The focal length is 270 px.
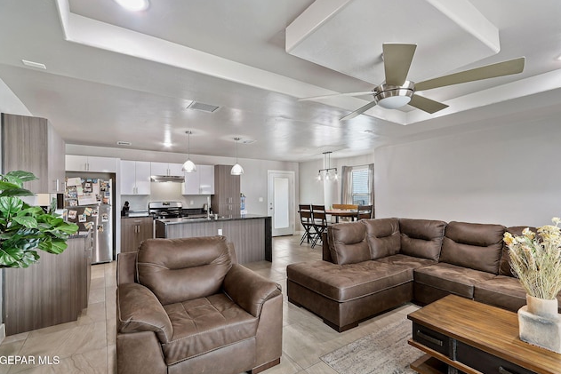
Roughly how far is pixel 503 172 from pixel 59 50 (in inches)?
223

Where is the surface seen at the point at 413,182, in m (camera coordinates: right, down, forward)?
(2.76, -0.09, 5.52)

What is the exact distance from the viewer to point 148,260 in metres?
2.28

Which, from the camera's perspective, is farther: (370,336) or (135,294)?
(370,336)

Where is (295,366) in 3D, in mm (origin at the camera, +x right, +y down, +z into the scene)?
(121, 1432, 2125)

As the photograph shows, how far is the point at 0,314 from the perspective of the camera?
8.25ft

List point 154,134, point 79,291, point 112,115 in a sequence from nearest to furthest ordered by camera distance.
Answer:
1. point 79,291
2. point 112,115
3. point 154,134

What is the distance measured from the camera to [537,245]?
1.66m

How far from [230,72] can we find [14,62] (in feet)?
5.42

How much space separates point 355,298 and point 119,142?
5363mm

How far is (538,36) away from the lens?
210 cm

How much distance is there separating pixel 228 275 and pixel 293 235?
635 centimetres

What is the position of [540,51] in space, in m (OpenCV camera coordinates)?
(2.28, -1.19, 2.33)

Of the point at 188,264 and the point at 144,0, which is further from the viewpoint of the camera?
the point at 188,264

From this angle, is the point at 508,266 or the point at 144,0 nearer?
the point at 144,0

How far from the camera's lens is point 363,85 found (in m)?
2.96

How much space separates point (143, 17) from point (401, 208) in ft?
18.2

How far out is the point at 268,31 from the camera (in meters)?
1.99

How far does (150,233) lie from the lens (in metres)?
5.96

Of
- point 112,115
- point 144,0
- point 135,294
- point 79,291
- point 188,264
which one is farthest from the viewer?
point 112,115

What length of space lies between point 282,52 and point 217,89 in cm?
73

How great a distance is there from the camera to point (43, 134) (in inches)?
107

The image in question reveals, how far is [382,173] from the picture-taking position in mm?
6177
